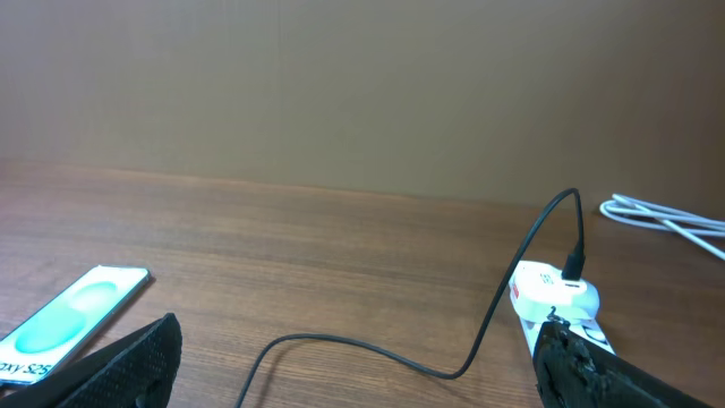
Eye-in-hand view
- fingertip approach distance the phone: 15.6 cm.
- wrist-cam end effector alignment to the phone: 26.9 cm to the left, 16.5 cm down.
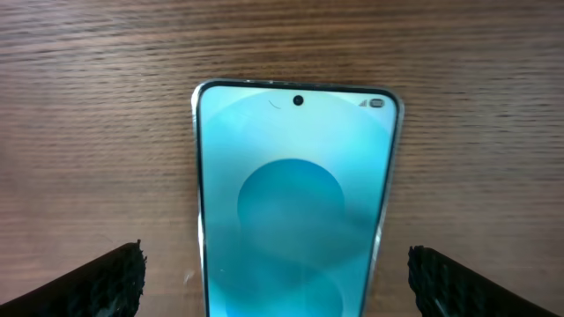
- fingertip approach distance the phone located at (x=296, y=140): 2.2 cm.
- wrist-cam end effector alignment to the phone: 0.6 cm to the right, 3.4 cm up.
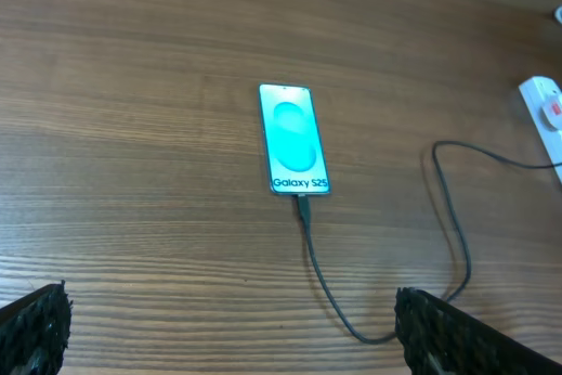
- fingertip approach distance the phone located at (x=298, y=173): 28.4 cm.
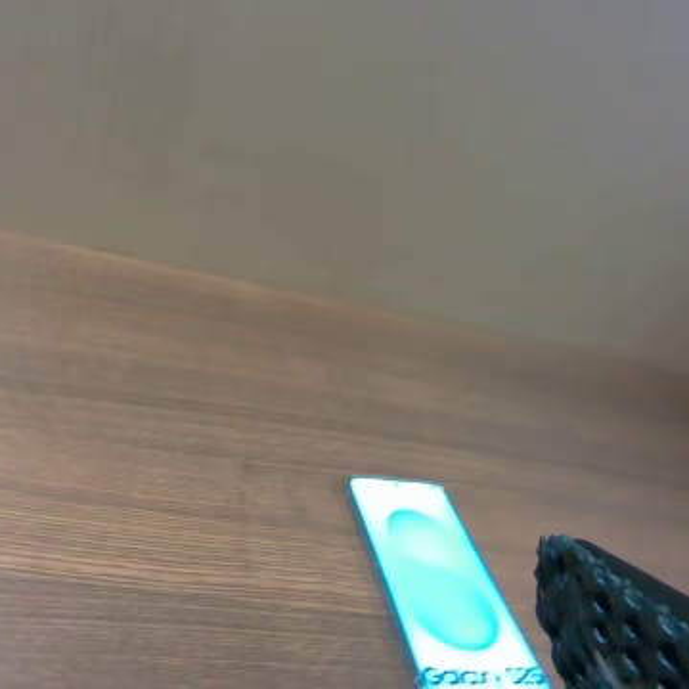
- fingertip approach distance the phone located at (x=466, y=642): 14.2 cm.
